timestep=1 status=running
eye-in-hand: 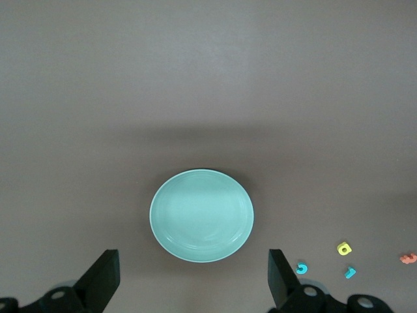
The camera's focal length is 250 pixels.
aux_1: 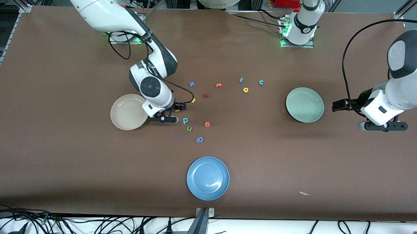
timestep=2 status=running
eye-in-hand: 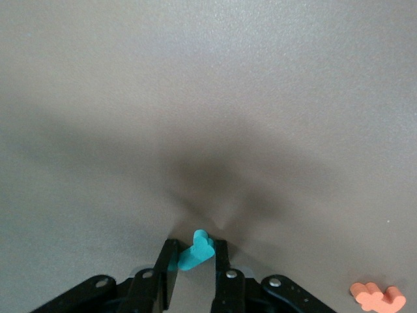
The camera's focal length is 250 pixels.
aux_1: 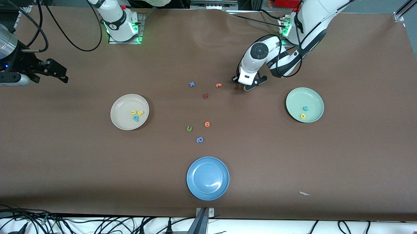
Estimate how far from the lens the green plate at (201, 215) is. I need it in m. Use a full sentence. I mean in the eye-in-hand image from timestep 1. The camera sees the green plate at (201, 215) at a depth of 0.503 meters.
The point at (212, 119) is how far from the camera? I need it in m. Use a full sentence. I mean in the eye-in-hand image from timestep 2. From the lens, the point at (212, 119) is about 0.130 meters away.
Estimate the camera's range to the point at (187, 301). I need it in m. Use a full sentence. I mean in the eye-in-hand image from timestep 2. The camera depth at the point at (187, 301) is 0.167 meters.
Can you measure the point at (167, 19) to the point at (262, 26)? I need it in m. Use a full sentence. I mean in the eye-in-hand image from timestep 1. As the crow flies, the point at (167, 19) to the point at (262, 26) is 0.156 meters.
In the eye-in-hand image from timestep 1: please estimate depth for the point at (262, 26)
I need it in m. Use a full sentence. From where the picture was taken, the point at (262, 26) is about 0.414 meters away.
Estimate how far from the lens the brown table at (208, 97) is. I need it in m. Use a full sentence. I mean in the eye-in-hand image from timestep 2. From the lens, the brown table at (208, 97) is about 0.127 meters away.
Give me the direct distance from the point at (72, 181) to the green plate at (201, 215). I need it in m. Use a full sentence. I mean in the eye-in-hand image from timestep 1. Taking depth into account, the point at (72, 181) and the green plate at (201, 215) are 0.260 meters apart.
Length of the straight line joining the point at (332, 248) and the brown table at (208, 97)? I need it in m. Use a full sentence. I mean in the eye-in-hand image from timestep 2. Measured point to point, the point at (332, 248) and the brown table at (208, 97) are 0.116 meters apart.
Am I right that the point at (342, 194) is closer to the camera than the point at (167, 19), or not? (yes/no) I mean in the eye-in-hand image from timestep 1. No
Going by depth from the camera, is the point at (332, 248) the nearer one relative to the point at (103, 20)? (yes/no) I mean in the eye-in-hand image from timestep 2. No
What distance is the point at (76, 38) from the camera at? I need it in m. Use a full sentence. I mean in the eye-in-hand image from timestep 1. The point at (76, 38) has a depth from the camera of 0.414 meters.
